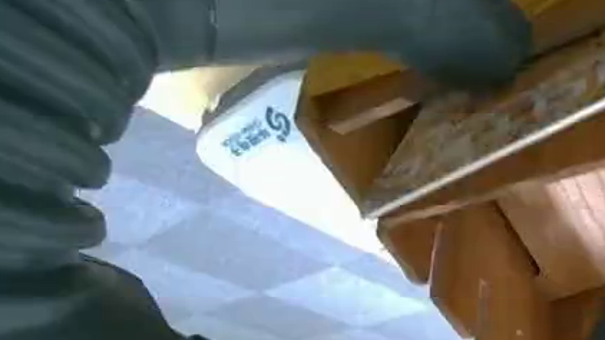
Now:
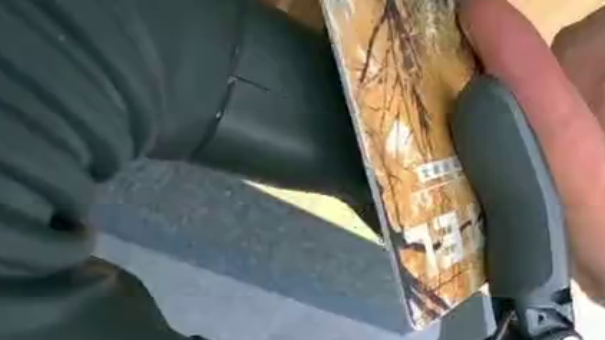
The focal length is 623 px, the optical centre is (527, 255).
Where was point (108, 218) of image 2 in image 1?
hidden
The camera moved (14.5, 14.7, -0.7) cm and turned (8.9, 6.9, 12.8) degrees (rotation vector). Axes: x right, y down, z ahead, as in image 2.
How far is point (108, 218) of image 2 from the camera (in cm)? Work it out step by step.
Match in image 1: hidden, so can't triangulate
Depth ≈ 138.2 cm
